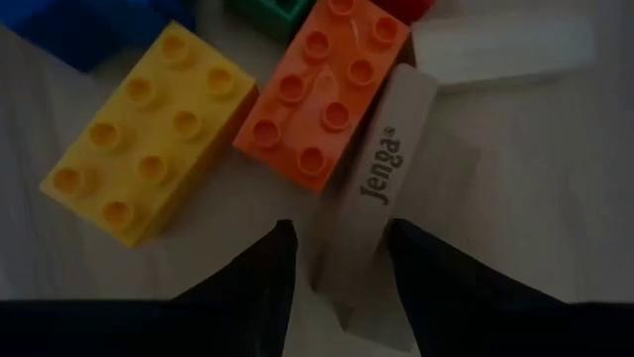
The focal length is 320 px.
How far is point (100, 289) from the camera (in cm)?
10.7
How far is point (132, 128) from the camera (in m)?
0.089
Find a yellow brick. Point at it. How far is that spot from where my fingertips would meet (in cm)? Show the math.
Where the fingertips would meet: at (348, 237), depth ≈ 11.0 cm
Yellow brick: at (144, 129), depth ≈ 9.0 cm
Forward = object depth - fingertip depth = 9.0 - 11.0 = -2.0 cm
Right of the fingertips ≈ -5.9 cm
Down from the fingertips ≈ -3.4 cm
Total distance = √(forward² + right² + down²) = √((-2.0)² + (-5.9)² + (-3.4)²) = 7.1 cm
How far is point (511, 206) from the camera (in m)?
0.125
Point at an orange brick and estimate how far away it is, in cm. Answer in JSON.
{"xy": [322, 94], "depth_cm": 9.4}
